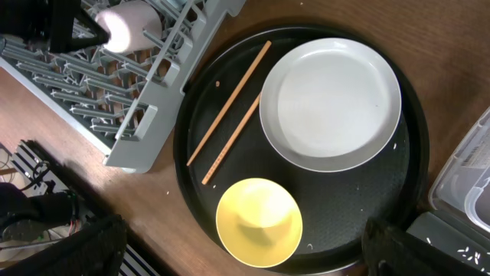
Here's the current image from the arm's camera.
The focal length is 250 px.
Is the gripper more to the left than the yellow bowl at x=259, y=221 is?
Yes
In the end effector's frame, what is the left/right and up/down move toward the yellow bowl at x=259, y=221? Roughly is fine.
Right: 2 cm, down: 20 cm
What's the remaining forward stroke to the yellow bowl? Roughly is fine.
22 cm
